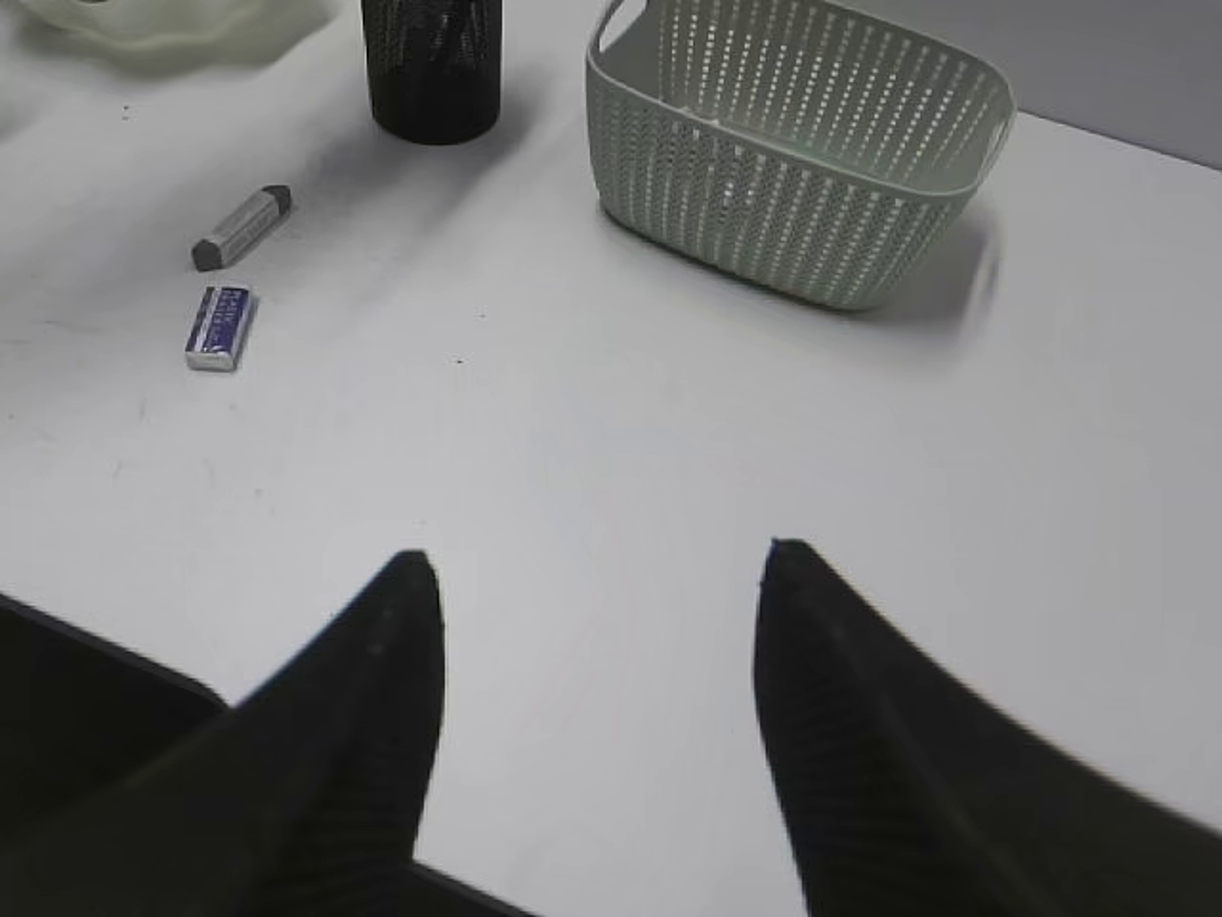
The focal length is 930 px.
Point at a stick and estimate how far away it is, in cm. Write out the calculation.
Location: (241, 228)
Edges: (197, 270), (290, 187)
Size in pixels = sqrt((290 - 197)^2 + (270 - 187)^2) = 125 px
Physical size: about 6.6 cm
Depth = focal length * physical size / size in pixels = 930 * 6.6 / 125 = 49.1 cm
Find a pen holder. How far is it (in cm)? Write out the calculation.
Location: (434, 79)
Edges: (367, 72), (501, 72)
Size in pixels = 501 - 367 = 134 px
Physical size: about 7.6 cm
Depth = focal length * physical size / size in pixels = 930 * 7.6 / 134 = 52.7 cm
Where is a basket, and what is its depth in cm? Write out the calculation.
Location: (793, 155)
Edges: (587, 68), (965, 206)
Size in pixels = sqrt((965 - 587)^2 + (206 - 68)^2) = 402 px
Physical size: about 19.0 cm
Depth = focal length * physical size / size in pixels = 930 * 19.0 / 402 = 44.0 cm
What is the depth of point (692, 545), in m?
0.40
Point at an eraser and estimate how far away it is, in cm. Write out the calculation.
Location: (222, 325)
Edges: (195, 321), (246, 336)
Size in pixels = sqrt((246 - 195)^2 + (336 - 321)^2) = 53 px
Physical size: about 2.3 cm
Depth = focal length * physical size / size in pixels = 930 * 2.3 / 53 = 40.4 cm
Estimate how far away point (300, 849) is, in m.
0.07
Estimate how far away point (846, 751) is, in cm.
8.8
